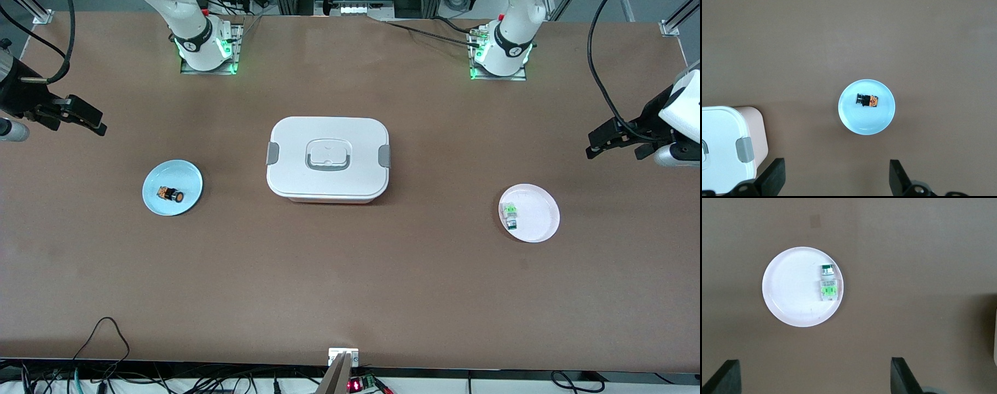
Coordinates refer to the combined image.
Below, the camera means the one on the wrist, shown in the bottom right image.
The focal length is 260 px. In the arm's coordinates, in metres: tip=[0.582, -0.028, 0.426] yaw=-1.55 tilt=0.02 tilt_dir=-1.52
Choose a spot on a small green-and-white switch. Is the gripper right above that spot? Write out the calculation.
Small green-and-white switch: at (828, 285)
Where the gripper would land: (825, 279)
Gap right in the image ≈ 0.007 m
Gap up in the image ≈ -0.013 m
Image right, in the arm's axes = (cos(yaw), sin(yaw)) = (cos(-1.55), sin(-1.55)) = (0.021, -1.000)
Image up, in the arm's axes = (-sin(yaw), cos(yaw)) = (1.000, 0.021)
Move = gap right × image right + gap up × image up = 0.007 × (0.021, -1.000) + (-0.013) × (1.000, 0.021) = (-0.013, -0.007) m
New position = tip + move = (0.582, -0.028) + (-0.013, -0.007) = (0.569, -0.035) m
Length of the move = √((-0.013)² + (-0.007)²) = 0.015 m
Lined up (within 0.02 m)? 0.015 < 0.02, so yes
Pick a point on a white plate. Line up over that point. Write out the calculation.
White plate: at (793, 297)
Where the gripper would land: (825, 279)
Gap right in the image ≈ -0.077 m
Gap up in the image ≈ -0.044 m
Image right, in the arm's axes = (cos(yaw), sin(yaw)) = (cos(-1.55), sin(-1.55)) = (0.021, -1.000)
Image up, in the arm's axes = (-sin(yaw), cos(yaw)) = (1.000, 0.021)
Move = gap right × image right + gap up × image up = -0.077 × (0.021, -1.000) + (-0.044) × (1.000, 0.021) = (-0.046, 0.076) m
New position = tip + move = (0.582, -0.028) + (-0.046, 0.076) = (0.536, 0.048) m
Length of the move = √((-0.046)² + 0.076²) = 0.089 m
Lined up before the move (within 0.02 m)? 0.089 ≥ 0.02, so no
